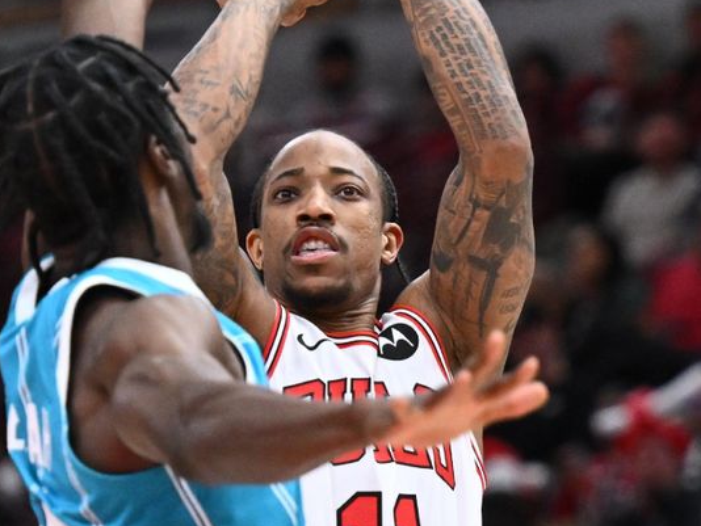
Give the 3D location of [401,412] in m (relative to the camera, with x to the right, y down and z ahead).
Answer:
(0.07, 0.20, 5.13)

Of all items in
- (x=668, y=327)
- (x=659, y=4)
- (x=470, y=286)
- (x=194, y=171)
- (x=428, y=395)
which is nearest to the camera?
(x=428, y=395)

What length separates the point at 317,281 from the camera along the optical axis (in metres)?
8.42

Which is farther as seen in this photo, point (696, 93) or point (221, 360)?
point (696, 93)

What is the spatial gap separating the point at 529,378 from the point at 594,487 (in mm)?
11676

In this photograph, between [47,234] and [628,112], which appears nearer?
[47,234]

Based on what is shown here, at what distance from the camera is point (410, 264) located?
20.9 meters

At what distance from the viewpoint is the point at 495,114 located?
8340mm

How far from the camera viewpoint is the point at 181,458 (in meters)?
5.34

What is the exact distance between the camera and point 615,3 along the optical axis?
2436cm

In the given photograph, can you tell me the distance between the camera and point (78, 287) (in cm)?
585

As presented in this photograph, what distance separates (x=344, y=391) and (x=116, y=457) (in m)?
2.41

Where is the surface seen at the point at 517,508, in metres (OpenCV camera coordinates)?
(0.71, 1.04, 16.41)

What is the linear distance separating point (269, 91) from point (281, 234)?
17760 millimetres

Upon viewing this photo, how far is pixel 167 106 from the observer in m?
6.29

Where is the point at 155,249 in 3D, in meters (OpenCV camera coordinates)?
(-0.30, -0.02, 6.01)

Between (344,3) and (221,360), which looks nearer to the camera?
(221,360)

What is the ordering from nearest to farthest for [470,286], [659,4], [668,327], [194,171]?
1. [194,171]
2. [470,286]
3. [668,327]
4. [659,4]

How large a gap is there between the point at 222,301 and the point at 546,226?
13.8 metres

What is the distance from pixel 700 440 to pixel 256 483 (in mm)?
11247

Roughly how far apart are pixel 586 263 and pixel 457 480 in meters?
11.5

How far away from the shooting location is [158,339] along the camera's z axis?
5.54m

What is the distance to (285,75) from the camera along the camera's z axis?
85.8 feet
